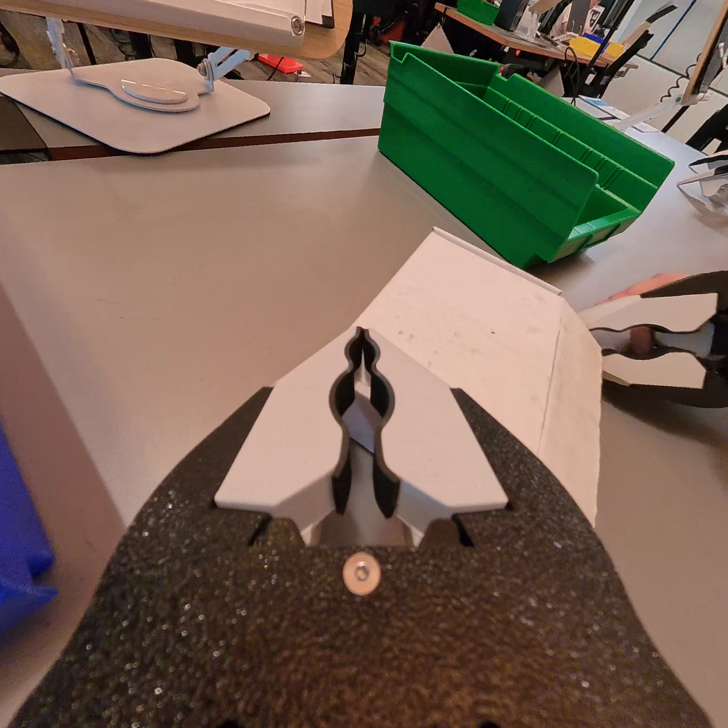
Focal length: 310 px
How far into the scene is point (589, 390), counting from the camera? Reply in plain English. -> Judging by eye, point (589, 390) is 7 inches from the camera.
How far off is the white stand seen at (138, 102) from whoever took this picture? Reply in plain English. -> Seen from the camera, the white stand seen at (138, 102) lies at a depth of 12 inches.
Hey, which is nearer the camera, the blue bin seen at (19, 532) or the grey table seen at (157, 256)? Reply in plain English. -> Out of the blue bin seen at (19, 532) and the grey table seen at (157, 256), closest to the camera is the blue bin.
